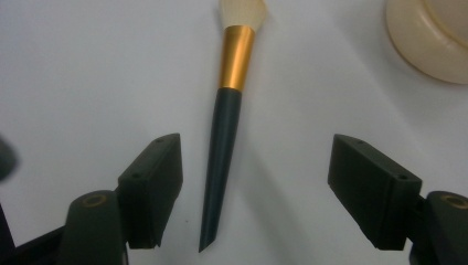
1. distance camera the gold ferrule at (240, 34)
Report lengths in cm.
Roughly 16.1 centimetres.
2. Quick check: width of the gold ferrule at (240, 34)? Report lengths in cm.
Roughly 1.9 centimetres.
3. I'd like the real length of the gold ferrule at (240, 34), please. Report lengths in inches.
Roughly 1.7 inches.
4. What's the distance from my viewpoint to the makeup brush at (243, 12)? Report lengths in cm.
Roughly 16.0 centimetres.
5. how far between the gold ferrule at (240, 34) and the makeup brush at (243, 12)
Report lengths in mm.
Roughly 15 millimetres.
